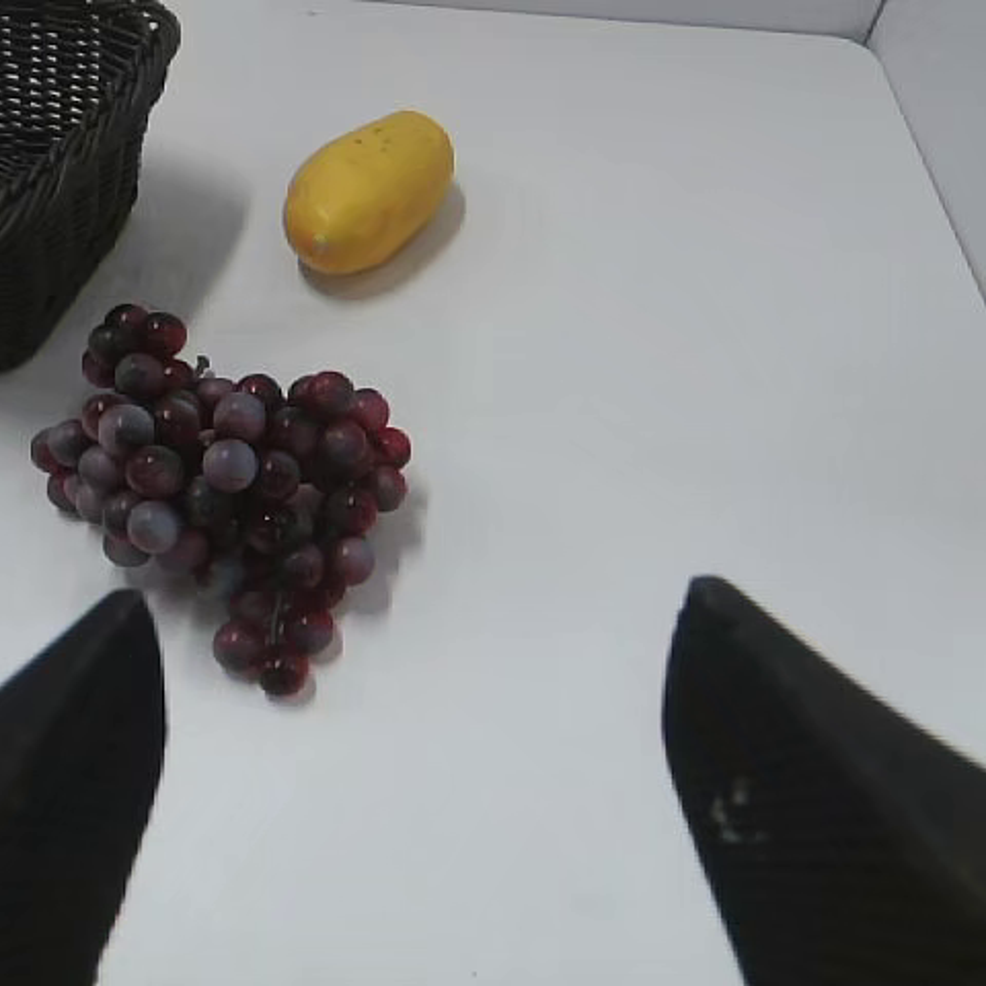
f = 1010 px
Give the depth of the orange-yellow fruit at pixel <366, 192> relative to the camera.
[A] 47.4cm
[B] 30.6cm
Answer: A
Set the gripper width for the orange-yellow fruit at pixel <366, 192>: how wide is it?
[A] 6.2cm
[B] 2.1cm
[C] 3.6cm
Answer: A
